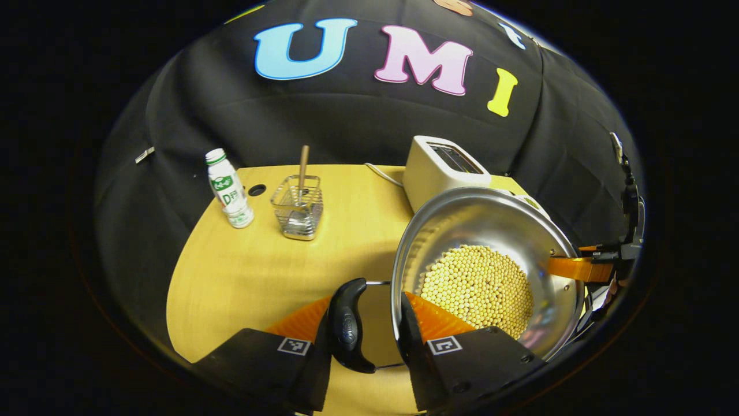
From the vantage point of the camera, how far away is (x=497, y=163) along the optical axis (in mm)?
799

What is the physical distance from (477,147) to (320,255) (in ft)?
2.674

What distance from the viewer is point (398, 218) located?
0.441 meters

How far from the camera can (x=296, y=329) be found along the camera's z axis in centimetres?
7.6

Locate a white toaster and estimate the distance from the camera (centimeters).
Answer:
(439, 167), 32.4 centimeters

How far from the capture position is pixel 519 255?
211mm

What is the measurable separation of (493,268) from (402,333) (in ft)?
0.596

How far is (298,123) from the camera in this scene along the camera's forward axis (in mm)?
530

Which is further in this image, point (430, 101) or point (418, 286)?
point (430, 101)

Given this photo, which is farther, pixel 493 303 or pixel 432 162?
pixel 432 162

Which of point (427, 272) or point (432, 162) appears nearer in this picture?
point (427, 272)

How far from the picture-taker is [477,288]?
0.585 ft

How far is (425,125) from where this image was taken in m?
0.622

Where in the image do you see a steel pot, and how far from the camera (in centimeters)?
[491, 231], 22.6 centimeters

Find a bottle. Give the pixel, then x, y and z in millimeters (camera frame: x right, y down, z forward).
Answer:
[228, 189], at (-276, -49, 275)

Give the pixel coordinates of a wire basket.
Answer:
(298, 207)

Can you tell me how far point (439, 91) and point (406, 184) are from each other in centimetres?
43.6

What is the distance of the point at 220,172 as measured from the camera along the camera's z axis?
0.248 meters

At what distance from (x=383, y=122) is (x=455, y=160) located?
1.153 feet

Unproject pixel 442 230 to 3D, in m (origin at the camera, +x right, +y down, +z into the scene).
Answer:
(0.080, 0.024, 0.207)

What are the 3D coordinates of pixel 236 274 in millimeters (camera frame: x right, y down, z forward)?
(-256, 131, 259)
